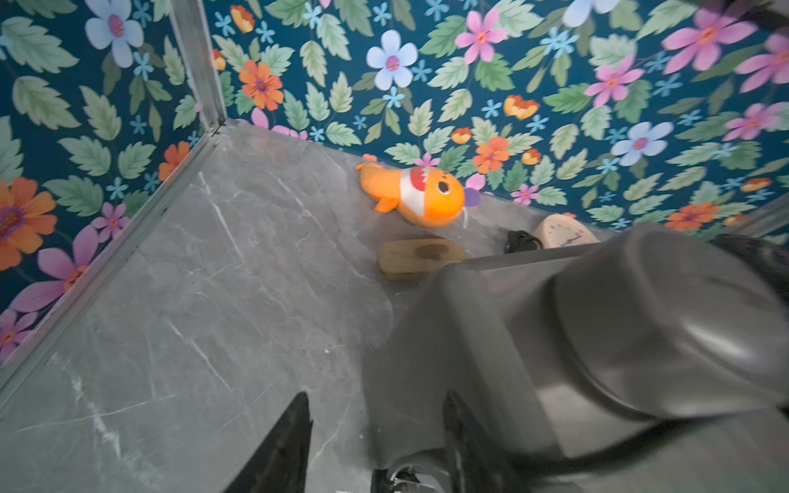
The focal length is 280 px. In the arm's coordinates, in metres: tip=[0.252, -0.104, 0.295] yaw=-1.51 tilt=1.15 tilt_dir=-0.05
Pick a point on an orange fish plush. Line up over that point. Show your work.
Orange fish plush: pixel (420, 190)
Spot straight below the gripper: (323, 456)
Gap right in the picture ≈ 0.109 m
Gap up in the picture ≈ 0.336 m
Picture right, in the arm's axes = (cos(yaw), sin(yaw)) = (cos(-1.51), sin(-1.51)) = (0.061, -0.998)
Picture up, in the arm's axes = (-sin(yaw), cos(yaw)) = (0.998, 0.061)
Move = gap right * picture right + gap up * picture up = 0.109 * (0.061, -0.998) + 0.336 * (0.998, 0.061) = (0.342, -0.088) m
Target = tip + move = (0.252, -0.104) + (0.342, -0.088) = (0.594, -0.192) m
Length of the move = sqrt(0.342^2 + (-0.088)^2) = 0.353 m
Lined up to begin with (within 0.02 m)? 0.353 >= 0.02, so no
